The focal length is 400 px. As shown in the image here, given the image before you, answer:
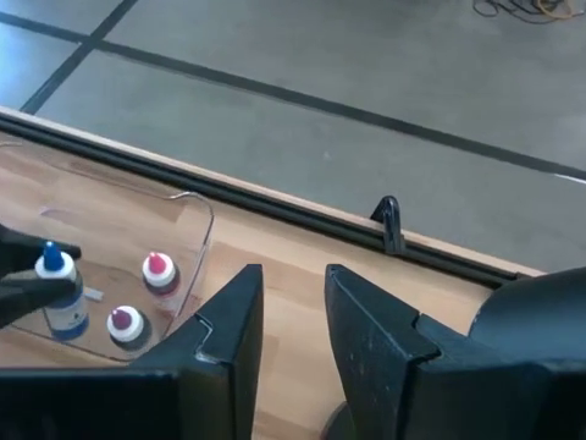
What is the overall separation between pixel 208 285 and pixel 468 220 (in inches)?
54.39

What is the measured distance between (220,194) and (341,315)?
1.420 feet

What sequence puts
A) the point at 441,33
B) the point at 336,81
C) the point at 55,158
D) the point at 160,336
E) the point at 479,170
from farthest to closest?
the point at 441,33 > the point at 336,81 > the point at 479,170 > the point at 55,158 > the point at 160,336

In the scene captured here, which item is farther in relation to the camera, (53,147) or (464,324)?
(53,147)

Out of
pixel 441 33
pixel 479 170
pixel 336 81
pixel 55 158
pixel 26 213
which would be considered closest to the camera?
pixel 26 213

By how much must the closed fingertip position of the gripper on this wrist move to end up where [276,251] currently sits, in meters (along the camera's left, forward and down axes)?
(0.024, 0.380, 0.020)

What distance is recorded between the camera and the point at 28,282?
27.2 centimetres

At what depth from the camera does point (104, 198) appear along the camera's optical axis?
494 millimetres

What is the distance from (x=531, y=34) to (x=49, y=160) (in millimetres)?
2575

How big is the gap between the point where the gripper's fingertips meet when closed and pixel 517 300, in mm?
80

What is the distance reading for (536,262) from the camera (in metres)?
1.534

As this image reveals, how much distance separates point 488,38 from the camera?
7.277 ft

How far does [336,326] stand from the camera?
0.094 meters

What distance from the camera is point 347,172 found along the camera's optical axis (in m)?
1.637

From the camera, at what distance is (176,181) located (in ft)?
1.669

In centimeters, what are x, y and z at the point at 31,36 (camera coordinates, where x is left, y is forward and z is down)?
(126.6, 181.8, -89.0)

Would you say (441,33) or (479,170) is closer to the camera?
(479,170)

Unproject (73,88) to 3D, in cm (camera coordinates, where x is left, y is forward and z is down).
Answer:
(97.1, 168.7, -58.2)

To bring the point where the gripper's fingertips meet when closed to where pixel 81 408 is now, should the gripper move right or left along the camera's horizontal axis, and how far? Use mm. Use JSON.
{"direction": "left", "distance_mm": 21}

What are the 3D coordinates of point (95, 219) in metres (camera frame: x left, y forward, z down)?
(0.246, 0.478, -0.001)

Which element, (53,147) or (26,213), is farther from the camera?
(53,147)

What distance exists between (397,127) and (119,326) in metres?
1.675

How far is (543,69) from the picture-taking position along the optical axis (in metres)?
2.124

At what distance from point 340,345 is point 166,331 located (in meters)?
0.372

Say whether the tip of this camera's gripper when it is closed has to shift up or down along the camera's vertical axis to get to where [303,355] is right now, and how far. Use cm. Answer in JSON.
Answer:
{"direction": "down", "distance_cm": 12.7}

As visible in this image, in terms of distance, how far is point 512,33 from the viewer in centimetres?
225.4

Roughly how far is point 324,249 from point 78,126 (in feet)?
4.879
